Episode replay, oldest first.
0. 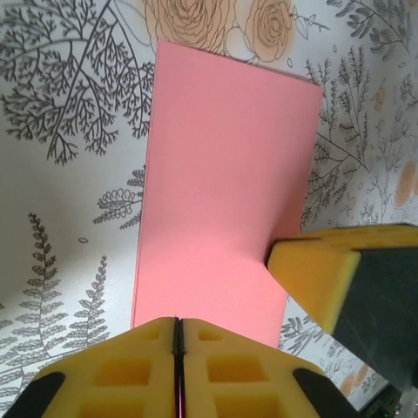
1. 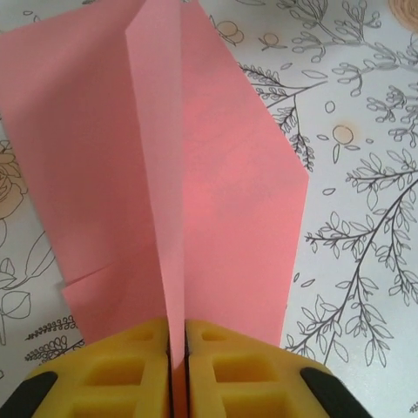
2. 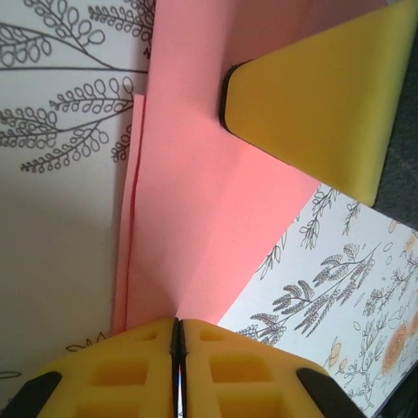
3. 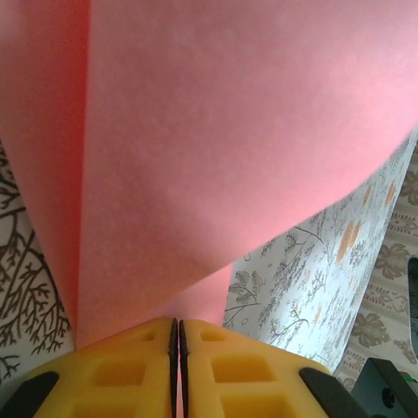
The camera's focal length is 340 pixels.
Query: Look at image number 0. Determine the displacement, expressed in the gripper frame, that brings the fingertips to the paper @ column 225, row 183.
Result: Right by 2.0 cm, up by 2.1 cm and forward by 6.0 cm
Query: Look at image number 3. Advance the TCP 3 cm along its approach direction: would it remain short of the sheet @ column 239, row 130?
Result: No
